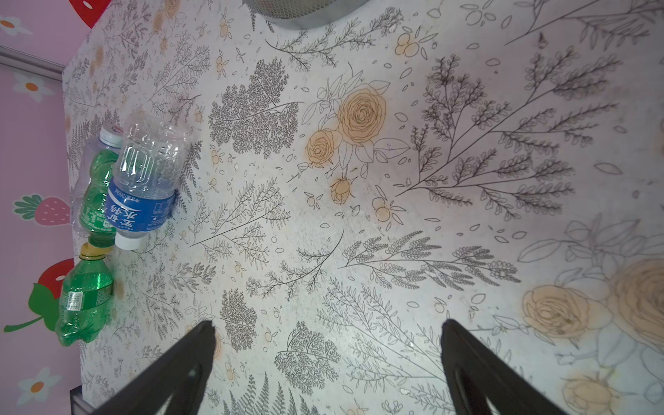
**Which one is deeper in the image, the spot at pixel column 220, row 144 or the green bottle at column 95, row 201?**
The green bottle at column 95, row 201.

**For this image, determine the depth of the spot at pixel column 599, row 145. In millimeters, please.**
Approx. 116 mm.

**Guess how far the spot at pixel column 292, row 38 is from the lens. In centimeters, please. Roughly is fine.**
Approx. 21 cm.

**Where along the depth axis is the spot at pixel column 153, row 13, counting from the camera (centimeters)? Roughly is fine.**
Approx. 34 cm.

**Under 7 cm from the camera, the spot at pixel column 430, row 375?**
No.

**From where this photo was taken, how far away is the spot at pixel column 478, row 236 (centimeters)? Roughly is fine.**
Approx. 14 cm.

